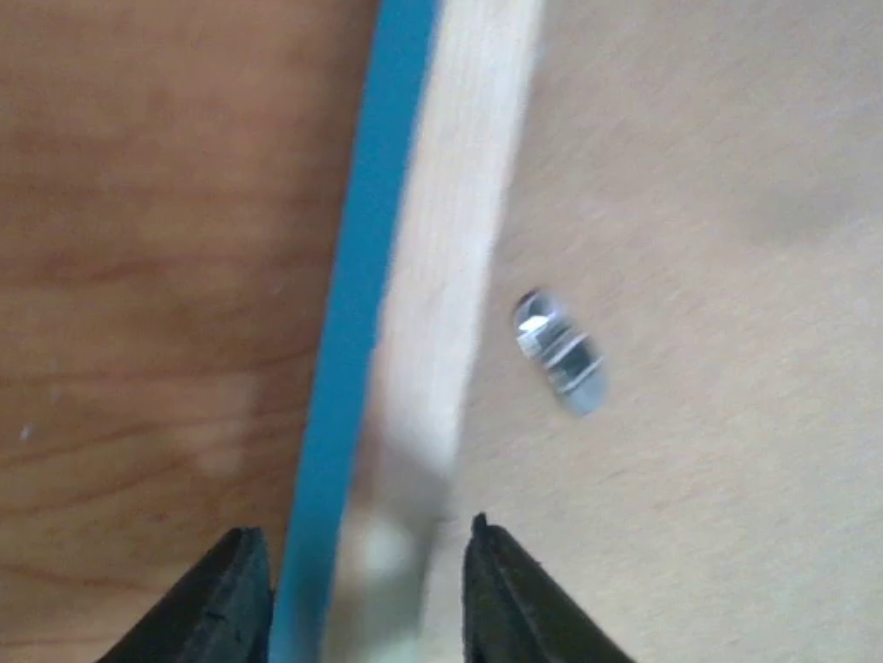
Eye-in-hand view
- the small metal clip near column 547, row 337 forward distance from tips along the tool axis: 2.8 centimetres
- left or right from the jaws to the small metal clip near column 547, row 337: right
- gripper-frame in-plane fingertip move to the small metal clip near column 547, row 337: 3.0 centimetres right, then 2.3 centimetres up
